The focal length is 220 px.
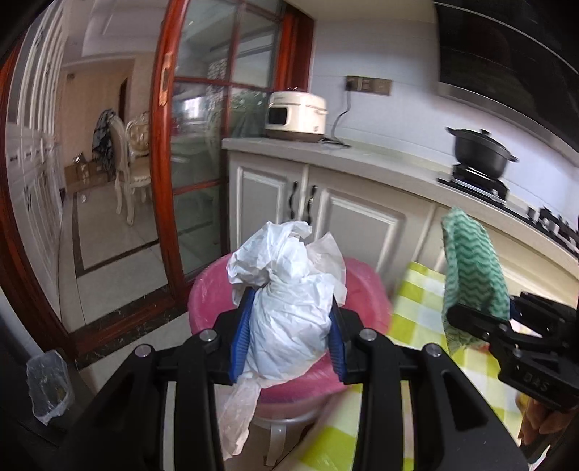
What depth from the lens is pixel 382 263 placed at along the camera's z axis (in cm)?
60.3

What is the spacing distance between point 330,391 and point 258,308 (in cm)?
17.4

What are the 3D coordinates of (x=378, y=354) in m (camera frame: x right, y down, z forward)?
(0.031, 0.040, 0.065)

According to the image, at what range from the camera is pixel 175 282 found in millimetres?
1019

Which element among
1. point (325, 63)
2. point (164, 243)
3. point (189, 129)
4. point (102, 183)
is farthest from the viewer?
point (102, 183)

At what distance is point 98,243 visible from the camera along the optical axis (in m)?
1.41

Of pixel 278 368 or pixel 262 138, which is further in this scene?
pixel 262 138

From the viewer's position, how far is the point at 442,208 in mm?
447

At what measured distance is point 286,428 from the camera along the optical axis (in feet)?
0.96

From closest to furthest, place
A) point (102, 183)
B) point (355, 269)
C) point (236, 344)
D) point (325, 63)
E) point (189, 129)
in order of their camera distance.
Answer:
point (236, 344) < point (355, 269) < point (189, 129) < point (325, 63) < point (102, 183)

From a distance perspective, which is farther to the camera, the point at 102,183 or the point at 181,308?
the point at 102,183

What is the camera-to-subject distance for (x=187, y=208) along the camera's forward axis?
973mm

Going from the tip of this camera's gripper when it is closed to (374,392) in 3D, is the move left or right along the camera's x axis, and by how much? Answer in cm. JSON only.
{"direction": "right", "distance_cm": 2.4}

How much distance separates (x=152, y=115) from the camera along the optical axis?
2.071 feet

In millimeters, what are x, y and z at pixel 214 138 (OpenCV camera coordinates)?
(-353, -469, 942)

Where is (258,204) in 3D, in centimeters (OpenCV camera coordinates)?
(-11.7, -12.9, 83.1)

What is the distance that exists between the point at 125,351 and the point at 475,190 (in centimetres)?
147.6

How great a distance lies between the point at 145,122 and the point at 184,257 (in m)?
2.48

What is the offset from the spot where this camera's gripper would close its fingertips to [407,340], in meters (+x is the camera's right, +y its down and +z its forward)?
(0.188, 0.128, 0.162)

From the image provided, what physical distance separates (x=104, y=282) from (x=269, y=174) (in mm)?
1270

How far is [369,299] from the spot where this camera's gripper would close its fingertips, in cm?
18.3

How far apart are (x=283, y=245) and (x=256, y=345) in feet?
0.17

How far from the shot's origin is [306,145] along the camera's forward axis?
75.2 cm

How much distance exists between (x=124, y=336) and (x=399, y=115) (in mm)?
1706

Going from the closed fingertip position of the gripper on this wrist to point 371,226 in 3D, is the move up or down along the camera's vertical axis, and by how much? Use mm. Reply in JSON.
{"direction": "up", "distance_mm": 66}

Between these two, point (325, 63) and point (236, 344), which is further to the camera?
point (325, 63)

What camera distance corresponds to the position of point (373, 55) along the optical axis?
0.80m
